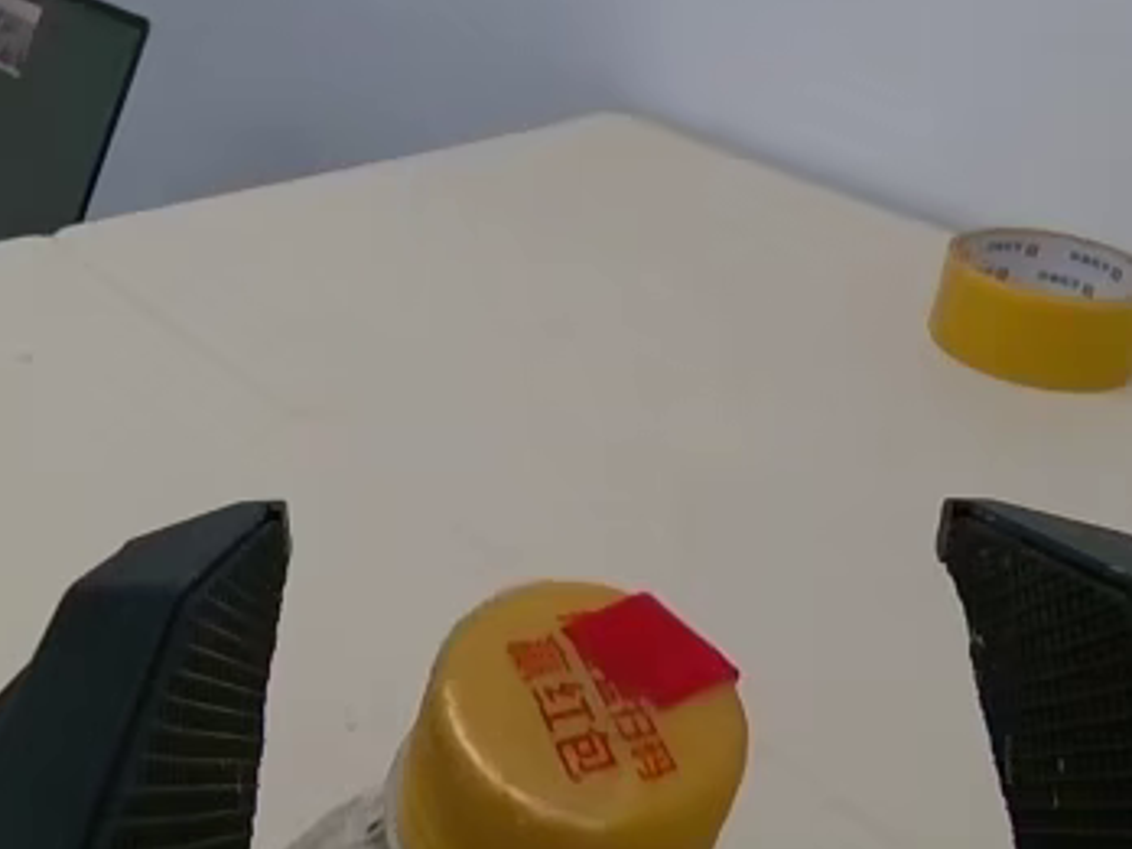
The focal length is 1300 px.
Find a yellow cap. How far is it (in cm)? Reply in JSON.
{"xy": [561, 808], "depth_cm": 10.1}
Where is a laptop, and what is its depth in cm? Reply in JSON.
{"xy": [14, 69], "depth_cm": 89.2}
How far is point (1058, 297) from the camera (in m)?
0.554
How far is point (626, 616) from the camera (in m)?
0.118
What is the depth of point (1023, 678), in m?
0.092
